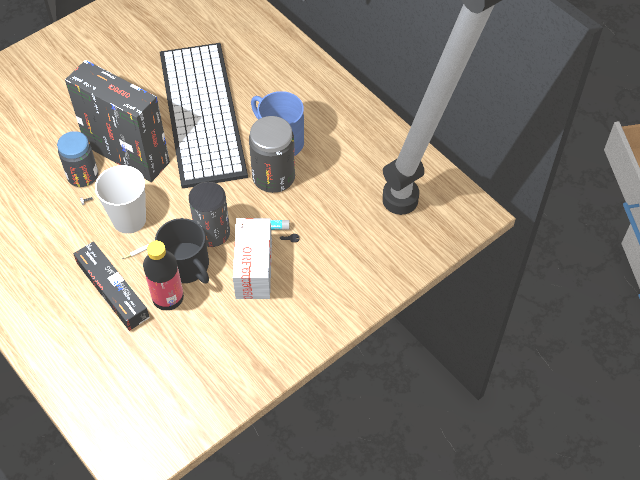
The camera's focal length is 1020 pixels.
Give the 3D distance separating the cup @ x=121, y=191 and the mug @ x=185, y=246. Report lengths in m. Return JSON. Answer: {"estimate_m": 0.16}
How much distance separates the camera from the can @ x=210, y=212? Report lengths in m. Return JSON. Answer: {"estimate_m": 1.79}
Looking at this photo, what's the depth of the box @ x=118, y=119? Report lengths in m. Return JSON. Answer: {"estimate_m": 1.85}
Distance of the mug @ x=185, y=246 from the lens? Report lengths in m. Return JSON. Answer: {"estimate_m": 1.88}
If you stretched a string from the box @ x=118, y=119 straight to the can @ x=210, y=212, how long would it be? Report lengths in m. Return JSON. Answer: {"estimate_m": 0.25}
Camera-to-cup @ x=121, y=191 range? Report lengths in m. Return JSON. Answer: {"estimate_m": 1.90}
